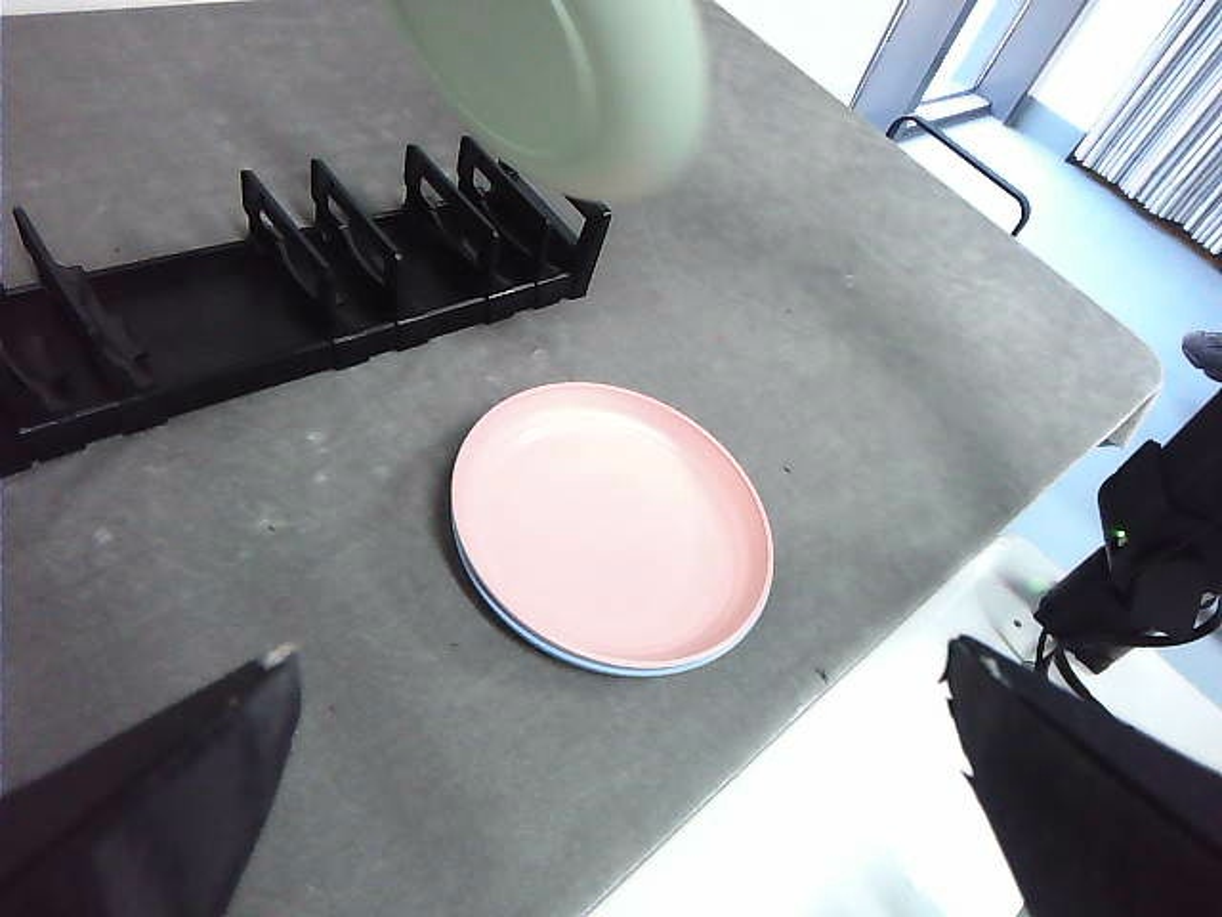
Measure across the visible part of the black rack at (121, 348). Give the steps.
Real size ≈ 12.9 cm
Edges: (251, 172), (313, 370)
Apparent size = sqrt((313 - 251)^2 + (370 - 172)^2) = 207 px
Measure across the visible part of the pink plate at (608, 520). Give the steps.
Real size ≈ 20.0 cm
Edges: (452, 472), (769, 578)
Apparent size = sqrt((769 - 452)^2 + (578 - 472)^2) = 334 px
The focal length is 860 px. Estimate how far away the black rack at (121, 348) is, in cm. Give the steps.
Depth = focal length * real size / apparent size = 860 * 12.9 / 207 = 53.6 cm
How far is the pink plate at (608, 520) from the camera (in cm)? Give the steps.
Depth = focal length * real size / apparent size = 860 * 20.0 / 334 = 51.5 cm
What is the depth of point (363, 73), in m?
0.791
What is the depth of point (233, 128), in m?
0.685
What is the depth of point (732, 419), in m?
0.651
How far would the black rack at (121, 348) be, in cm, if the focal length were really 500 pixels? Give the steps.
Depth = focal length * real size / apparent size = 500 * 12.9 / 207 = 31.2 cm
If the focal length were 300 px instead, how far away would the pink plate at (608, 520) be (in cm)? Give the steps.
Depth = focal length * real size / apparent size = 300 * 20.0 / 334 = 18.0 cm
